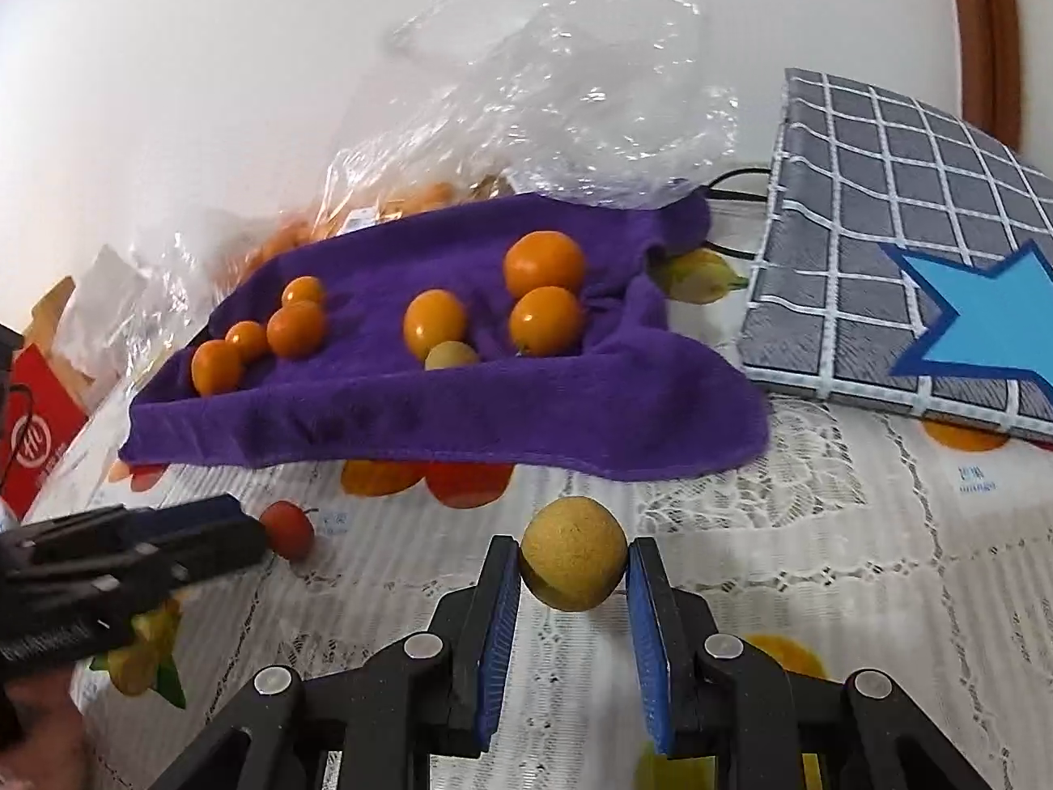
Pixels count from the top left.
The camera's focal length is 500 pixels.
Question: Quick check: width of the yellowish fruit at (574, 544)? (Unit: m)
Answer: 0.025

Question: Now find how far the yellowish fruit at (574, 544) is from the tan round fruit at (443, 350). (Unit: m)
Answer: 0.132

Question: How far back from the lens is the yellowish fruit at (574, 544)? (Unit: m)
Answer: 0.111

